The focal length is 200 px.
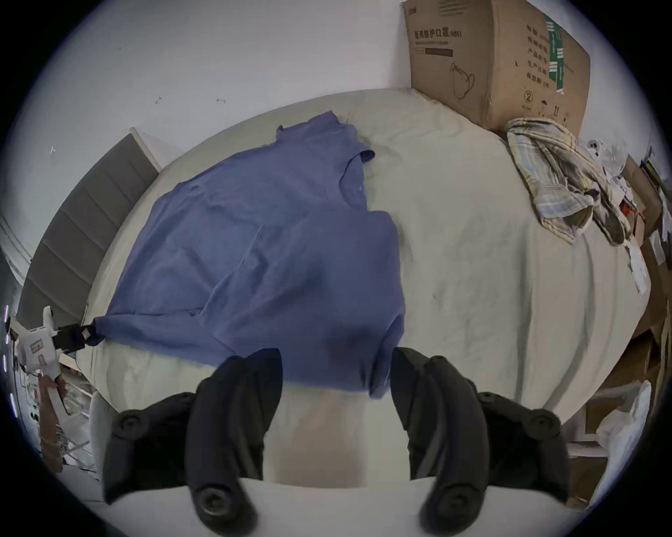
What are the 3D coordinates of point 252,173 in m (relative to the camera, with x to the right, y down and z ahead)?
(-0.157, -0.179, 0.327)

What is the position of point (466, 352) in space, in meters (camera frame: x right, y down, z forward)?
(0.110, 0.070, 0.135)

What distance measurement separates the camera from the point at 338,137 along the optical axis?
331 millimetres

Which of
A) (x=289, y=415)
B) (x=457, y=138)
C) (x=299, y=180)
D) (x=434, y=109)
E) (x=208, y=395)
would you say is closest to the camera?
(x=208, y=395)

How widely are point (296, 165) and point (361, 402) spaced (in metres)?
0.341

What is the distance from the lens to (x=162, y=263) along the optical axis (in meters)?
0.261

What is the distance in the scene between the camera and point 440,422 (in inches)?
2.01

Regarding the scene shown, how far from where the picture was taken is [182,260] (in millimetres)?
242

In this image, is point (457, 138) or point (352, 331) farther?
point (457, 138)

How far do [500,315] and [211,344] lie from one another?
295mm

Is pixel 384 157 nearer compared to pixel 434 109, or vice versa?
pixel 384 157

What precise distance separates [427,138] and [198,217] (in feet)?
1.553

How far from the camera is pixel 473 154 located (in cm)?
27.5

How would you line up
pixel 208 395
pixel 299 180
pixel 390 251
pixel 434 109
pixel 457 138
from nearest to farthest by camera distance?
pixel 208 395 < pixel 390 251 < pixel 299 180 < pixel 457 138 < pixel 434 109

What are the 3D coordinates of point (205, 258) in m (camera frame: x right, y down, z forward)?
(-0.186, -0.015, 0.243)

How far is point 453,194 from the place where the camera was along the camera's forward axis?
0.746ft

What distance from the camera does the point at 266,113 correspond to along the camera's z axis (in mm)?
707

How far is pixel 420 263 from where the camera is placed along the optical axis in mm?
186

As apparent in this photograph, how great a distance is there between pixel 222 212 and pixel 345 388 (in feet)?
1.020

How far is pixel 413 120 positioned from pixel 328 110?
11.70 inches

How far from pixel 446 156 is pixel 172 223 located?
555 millimetres

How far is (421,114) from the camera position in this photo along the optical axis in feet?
1.314

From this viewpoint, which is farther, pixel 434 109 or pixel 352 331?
pixel 434 109
